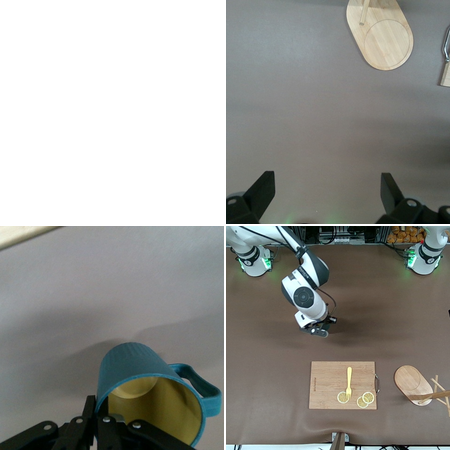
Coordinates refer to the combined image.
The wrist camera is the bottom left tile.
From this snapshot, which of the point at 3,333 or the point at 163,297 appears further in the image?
the point at 3,333

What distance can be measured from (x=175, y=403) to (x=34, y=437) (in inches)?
5.58

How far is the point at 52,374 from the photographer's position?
0.990ft

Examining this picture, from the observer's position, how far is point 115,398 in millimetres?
233

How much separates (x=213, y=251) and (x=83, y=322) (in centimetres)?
20.1

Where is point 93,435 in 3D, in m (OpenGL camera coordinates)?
(-0.013, -0.071, -0.131)

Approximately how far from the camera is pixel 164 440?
0.310 feet

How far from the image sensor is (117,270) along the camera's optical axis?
0.822ft

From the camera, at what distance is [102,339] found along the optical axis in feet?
0.920

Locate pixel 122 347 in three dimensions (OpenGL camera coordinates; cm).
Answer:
(1.2, -1.1, -21.3)

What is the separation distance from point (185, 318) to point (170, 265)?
0.259 feet

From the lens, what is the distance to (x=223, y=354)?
283mm

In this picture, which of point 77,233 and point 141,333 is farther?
point 141,333

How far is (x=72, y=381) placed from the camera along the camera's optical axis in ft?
0.999

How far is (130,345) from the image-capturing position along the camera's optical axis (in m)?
0.220

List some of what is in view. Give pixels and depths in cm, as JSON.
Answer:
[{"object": "ribbed teal-green cup", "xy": [139, 366], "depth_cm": 15.3}]

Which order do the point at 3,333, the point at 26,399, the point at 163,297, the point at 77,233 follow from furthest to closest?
the point at 26,399
the point at 3,333
the point at 163,297
the point at 77,233

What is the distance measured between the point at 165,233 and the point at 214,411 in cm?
21.4
